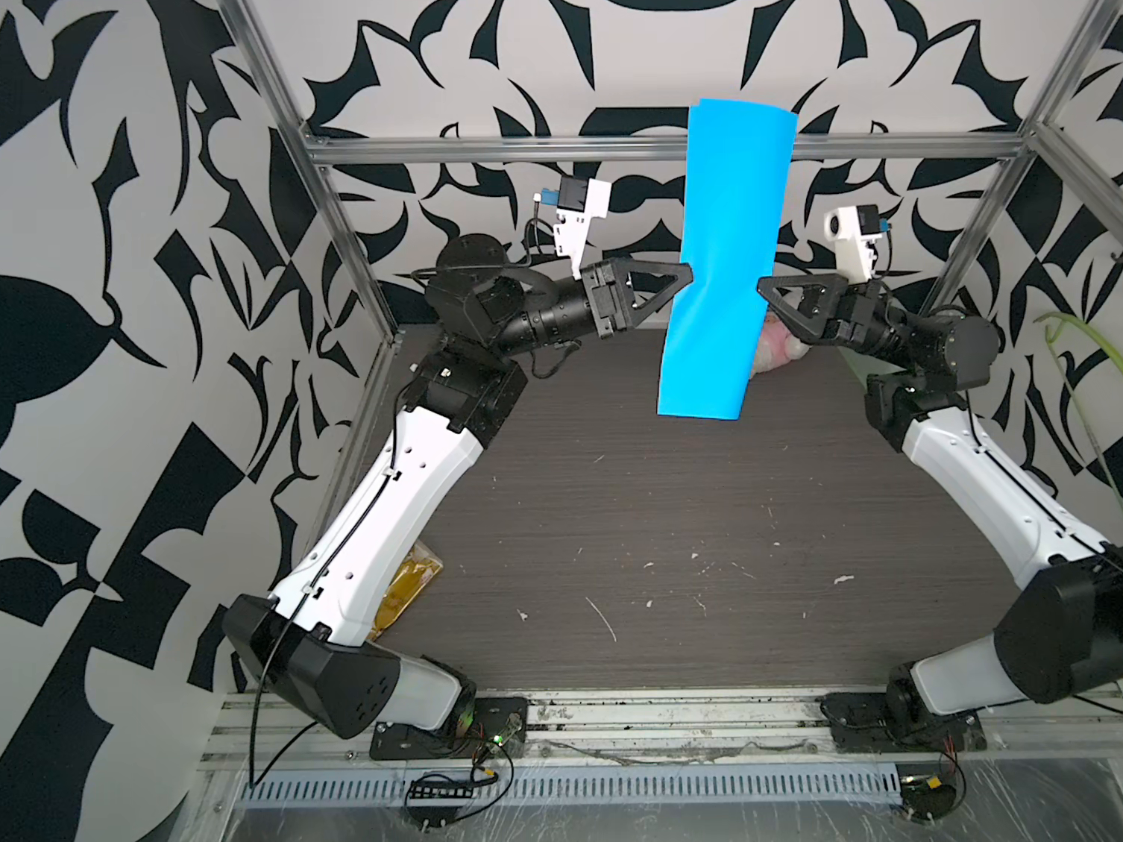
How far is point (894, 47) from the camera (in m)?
0.837
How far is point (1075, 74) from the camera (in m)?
0.842
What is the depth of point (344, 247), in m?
1.076
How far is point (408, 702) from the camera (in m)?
0.556
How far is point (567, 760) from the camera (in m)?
0.733
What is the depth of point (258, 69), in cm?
82.4
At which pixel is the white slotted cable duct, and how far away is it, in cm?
(301, 792), 70.8 cm
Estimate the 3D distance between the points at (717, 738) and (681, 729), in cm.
4.9
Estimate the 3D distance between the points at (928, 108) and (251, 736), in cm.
112.8
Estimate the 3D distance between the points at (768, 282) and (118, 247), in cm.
68.7
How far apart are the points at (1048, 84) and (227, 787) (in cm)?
150.6
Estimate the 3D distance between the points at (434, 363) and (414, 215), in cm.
66.3
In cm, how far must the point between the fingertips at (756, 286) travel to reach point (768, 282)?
1.2
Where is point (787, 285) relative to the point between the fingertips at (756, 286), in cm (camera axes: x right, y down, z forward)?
3.0, -0.1, -0.1
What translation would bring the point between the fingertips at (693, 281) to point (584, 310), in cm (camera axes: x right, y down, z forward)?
-10.2, 3.1, -2.9
